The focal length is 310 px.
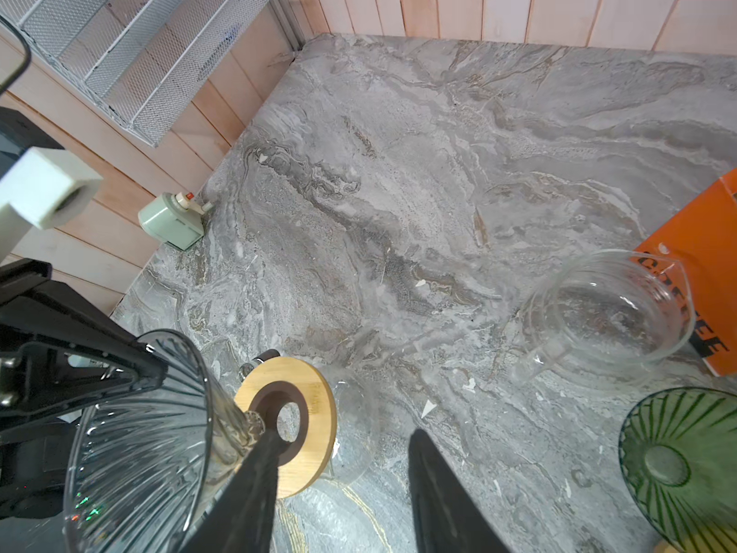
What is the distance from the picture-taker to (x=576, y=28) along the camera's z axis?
42.3cm

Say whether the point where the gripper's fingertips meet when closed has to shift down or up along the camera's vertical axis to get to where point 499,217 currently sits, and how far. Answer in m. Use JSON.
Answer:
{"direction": "up", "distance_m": 0.115}

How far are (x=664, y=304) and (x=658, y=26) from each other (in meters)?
0.312

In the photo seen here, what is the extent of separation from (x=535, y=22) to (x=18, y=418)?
2.114ft

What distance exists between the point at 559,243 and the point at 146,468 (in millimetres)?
409

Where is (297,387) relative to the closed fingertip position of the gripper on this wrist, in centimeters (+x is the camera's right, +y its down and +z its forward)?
(-5.1, 3.8, 16.0)

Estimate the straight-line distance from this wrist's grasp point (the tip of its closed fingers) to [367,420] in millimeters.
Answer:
271

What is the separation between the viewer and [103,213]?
0.540 m

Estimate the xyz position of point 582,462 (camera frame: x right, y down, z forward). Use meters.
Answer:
(0.182, 0.149, 0.284)

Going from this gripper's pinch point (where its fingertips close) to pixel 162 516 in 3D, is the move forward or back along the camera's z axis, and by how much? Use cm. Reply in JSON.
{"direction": "forward", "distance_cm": 6.8}

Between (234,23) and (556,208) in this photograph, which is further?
(234,23)

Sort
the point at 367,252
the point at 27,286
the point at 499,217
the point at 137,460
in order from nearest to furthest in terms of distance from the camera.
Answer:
the point at 27,286 < the point at 137,460 < the point at 499,217 < the point at 367,252

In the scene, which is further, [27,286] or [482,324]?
[482,324]

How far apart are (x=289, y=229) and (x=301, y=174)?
101 mm

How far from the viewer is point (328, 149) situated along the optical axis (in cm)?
51.8

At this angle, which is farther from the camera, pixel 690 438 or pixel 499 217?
pixel 499 217

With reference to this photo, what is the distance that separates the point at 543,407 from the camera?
0.306 metres

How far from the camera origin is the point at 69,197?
13.9 cm

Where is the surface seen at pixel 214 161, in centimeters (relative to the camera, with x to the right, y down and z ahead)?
(-35.3, -24.7, 67.5)

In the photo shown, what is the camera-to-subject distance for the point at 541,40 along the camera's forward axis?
0.454 m

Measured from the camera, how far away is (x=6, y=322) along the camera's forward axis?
0.429 feet

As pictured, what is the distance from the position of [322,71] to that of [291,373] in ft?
1.887

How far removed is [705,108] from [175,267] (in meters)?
0.746

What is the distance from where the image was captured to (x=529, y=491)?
28.7 cm

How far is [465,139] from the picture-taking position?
43.9cm

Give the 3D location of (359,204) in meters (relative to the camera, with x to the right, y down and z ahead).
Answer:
(-0.016, -0.101, 0.457)

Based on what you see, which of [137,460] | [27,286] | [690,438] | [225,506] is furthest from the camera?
[690,438]
